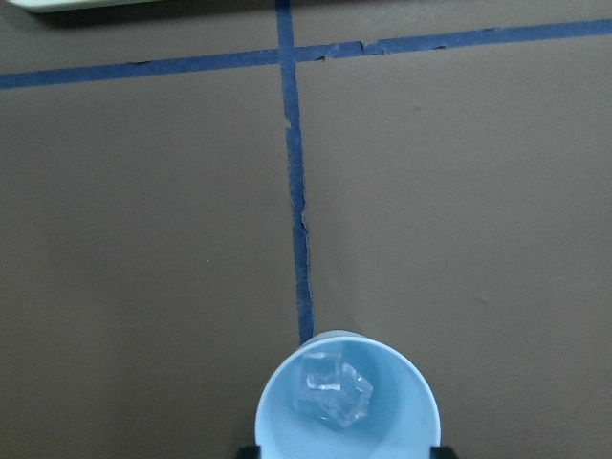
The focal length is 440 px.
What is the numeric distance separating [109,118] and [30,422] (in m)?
0.196

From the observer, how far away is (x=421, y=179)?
0.274 meters

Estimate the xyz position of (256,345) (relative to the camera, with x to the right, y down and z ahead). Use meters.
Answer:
(-0.031, 0.072, 0.270)

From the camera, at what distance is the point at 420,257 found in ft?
0.888

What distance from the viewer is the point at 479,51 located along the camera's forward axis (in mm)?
278

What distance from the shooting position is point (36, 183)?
0.281 m

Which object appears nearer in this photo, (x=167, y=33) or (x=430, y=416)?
(x=430, y=416)

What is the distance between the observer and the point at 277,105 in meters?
0.280

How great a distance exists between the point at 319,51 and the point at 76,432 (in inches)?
11.06

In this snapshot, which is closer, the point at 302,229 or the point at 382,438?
the point at 382,438

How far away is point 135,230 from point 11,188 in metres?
0.085

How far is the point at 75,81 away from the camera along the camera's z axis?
28.5 cm

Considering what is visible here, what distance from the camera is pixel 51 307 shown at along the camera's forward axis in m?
0.276

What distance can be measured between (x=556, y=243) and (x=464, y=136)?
8.6 cm

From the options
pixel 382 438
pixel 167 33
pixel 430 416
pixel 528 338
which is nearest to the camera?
pixel 430 416

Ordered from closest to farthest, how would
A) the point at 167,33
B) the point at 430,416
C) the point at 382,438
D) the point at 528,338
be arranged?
the point at 430,416 → the point at 382,438 → the point at 528,338 → the point at 167,33

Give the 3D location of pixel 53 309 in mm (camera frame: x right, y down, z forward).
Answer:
(-159, 51, 275)

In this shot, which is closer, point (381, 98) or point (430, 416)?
point (430, 416)

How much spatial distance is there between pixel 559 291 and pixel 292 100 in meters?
0.201

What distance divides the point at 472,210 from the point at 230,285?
0.156 meters

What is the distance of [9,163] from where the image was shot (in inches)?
11.13

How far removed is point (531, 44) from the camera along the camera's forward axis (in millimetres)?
278

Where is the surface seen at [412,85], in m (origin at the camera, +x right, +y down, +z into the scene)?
(0.066, -0.090, 0.278)
